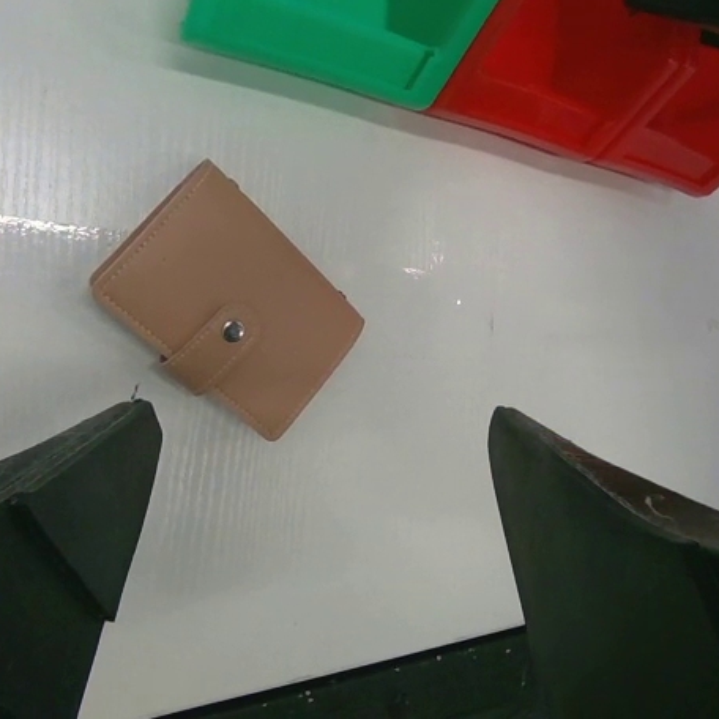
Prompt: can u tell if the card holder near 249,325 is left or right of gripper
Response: left

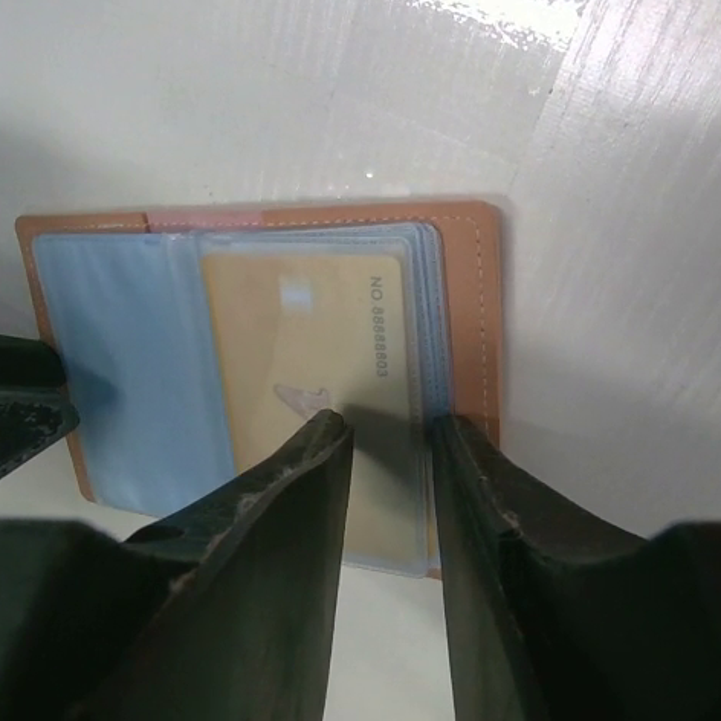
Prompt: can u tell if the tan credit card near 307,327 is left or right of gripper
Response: left

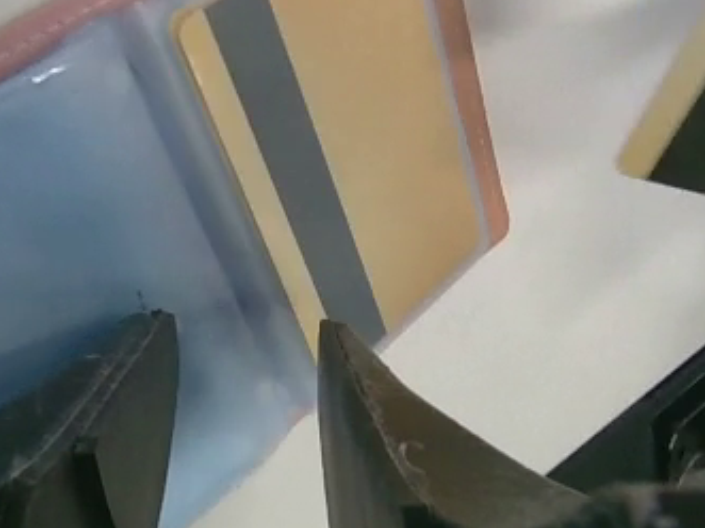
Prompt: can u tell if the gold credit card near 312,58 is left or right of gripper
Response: right

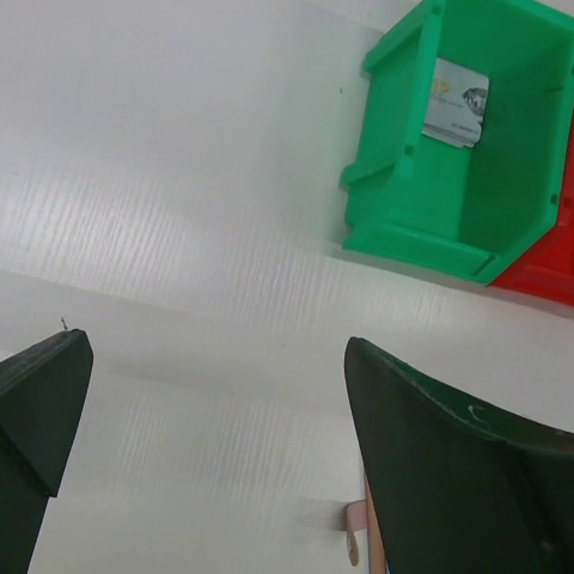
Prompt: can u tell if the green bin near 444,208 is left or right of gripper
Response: right

